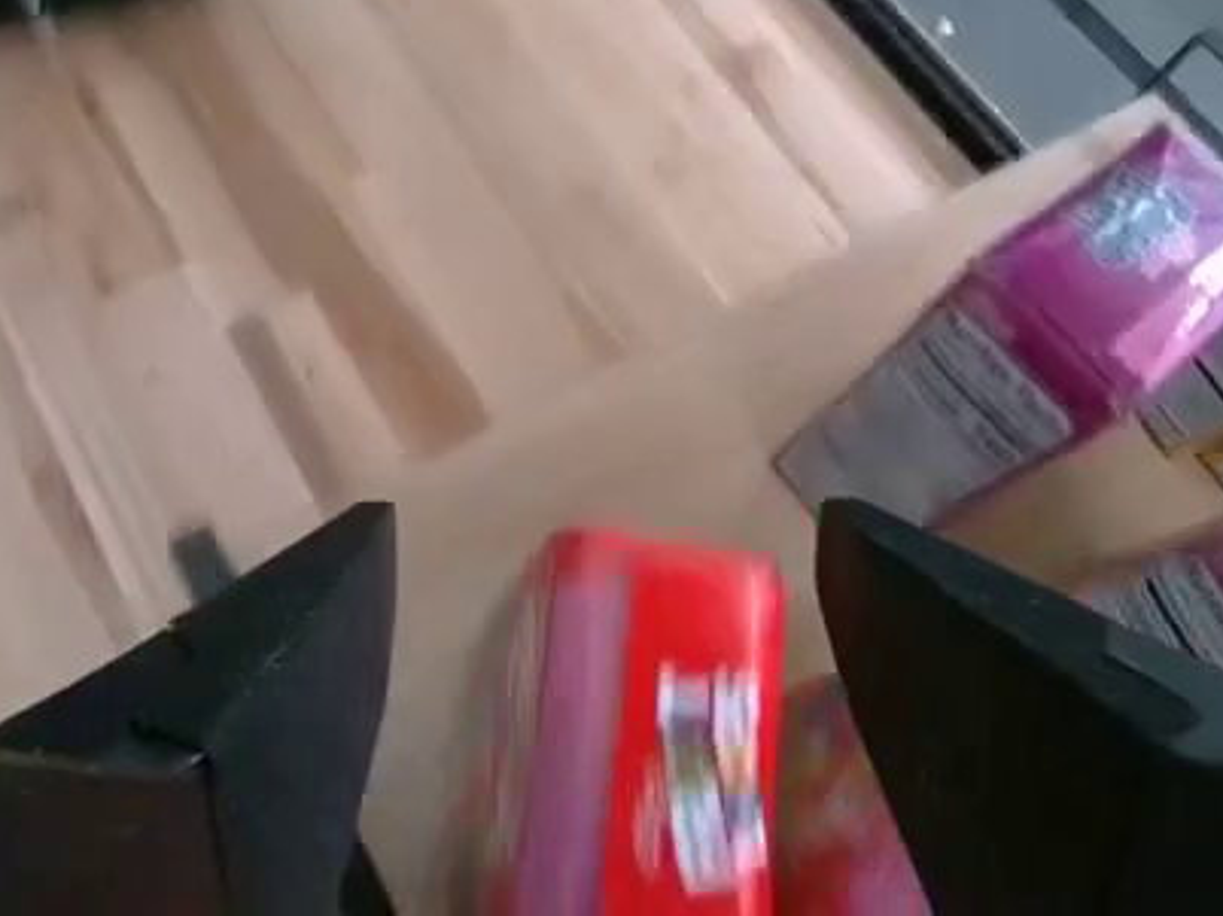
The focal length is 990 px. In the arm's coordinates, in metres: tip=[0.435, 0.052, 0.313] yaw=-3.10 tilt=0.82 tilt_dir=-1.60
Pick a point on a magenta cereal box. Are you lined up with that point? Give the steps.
Magenta cereal box: pixel (1111, 281)
Spot straight below the gripper: (494, 770)
Error right in the image ≈ 0.111 m
Error up in the image ≈ 0.071 m
Image right, in the arm's axes = (cos(yaw), sin(yaw)) = (cos(-3.10), sin(-3.10)) = (-0.999, -0.042)
Image up, in the arm's axes = (-sin(yaw), cos(yaw)) = (0.042, -0.999)
Move = error right × image right + error up × image up = 0.111 × (-0.999, -0.042) + 0.071 × (0.042, -0.999) = (-0.108, -0.076) m
Goal = tip + move = (0.435, 0.052) + (-0.108, -0.076) = (0.327, -0.024) m
Distance to move = √((-0.108)² + (-0.076)²) = 0.132 m
Lined up (within 0.02 m)? 0.132 ≥ 0.02, so no
